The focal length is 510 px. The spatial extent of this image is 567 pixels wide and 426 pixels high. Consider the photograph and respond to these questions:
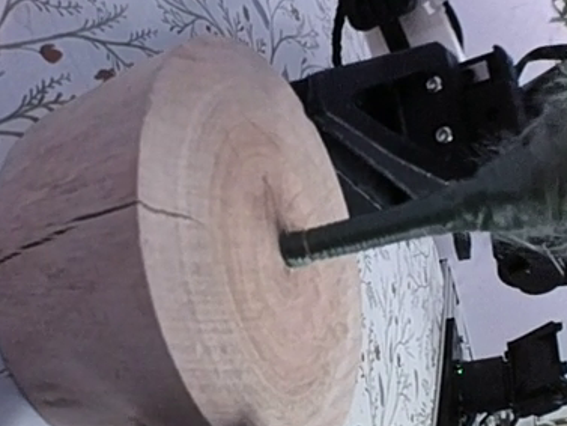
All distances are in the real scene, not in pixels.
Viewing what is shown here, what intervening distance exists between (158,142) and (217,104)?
0.076 feet

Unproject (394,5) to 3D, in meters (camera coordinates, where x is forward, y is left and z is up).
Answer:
(0.228, -0.055, 0.097)

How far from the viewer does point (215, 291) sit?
0.299ft

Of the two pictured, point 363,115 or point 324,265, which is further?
point 363,115

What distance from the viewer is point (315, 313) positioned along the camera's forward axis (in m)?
0.126

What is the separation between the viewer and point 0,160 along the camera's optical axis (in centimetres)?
10.8

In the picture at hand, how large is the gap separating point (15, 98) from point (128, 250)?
0.067m

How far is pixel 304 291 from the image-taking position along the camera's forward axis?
0.407ft

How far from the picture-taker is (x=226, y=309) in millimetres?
93

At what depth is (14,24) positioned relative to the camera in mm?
118

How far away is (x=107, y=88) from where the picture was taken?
0.098 metres

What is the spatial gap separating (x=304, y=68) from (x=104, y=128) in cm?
25.6

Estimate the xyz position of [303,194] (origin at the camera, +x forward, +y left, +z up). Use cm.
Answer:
(13.4, -0.5, 0.5)

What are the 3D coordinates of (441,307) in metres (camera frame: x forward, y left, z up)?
(0.598, -0.193, -0.114)

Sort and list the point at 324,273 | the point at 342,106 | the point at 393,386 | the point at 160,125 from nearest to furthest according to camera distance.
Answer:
the point at 160,125 → the point at 324,273 → the point at 342,106 → the point at 393,386

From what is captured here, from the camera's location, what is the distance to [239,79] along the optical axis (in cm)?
11.6

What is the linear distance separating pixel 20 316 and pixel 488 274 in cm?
71.6

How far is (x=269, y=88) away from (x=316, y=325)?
0.062 meters

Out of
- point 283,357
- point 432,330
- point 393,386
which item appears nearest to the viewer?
point 283,357

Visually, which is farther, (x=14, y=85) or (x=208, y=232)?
(x=14, y=85)

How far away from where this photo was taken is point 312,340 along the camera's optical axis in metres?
0.122

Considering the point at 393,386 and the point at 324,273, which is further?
the point at 393,386
